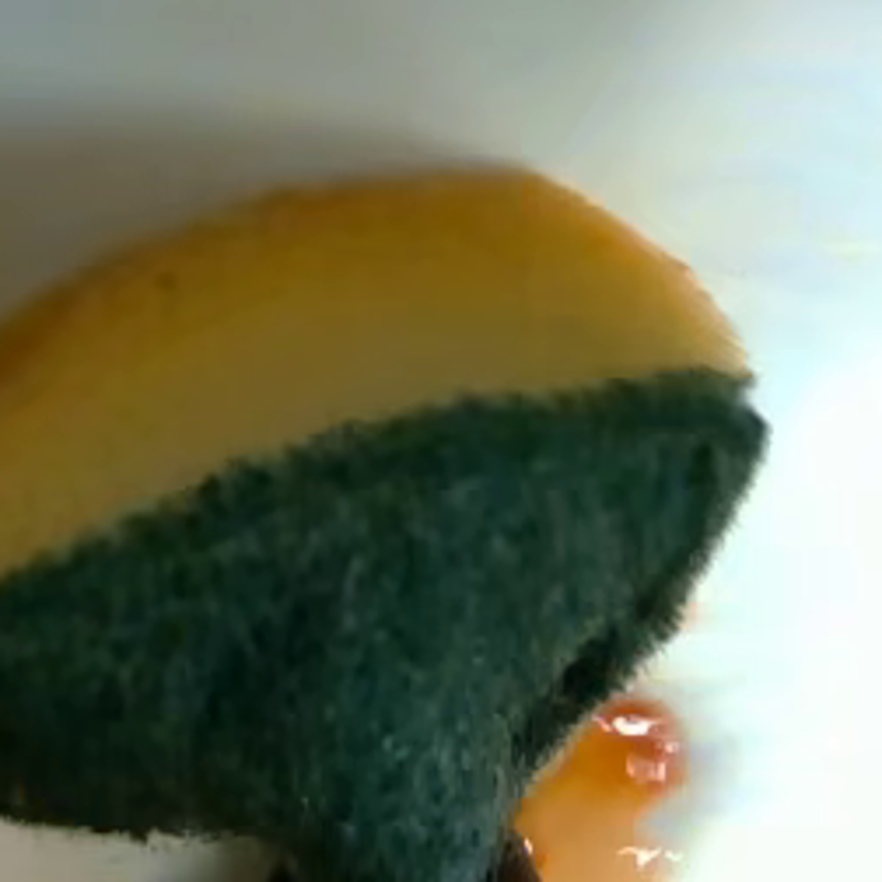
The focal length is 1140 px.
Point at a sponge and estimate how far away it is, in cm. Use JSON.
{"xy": [281, 530], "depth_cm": 6.4}
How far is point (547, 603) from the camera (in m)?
0.068
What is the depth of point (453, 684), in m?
0.068
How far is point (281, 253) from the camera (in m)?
0.077
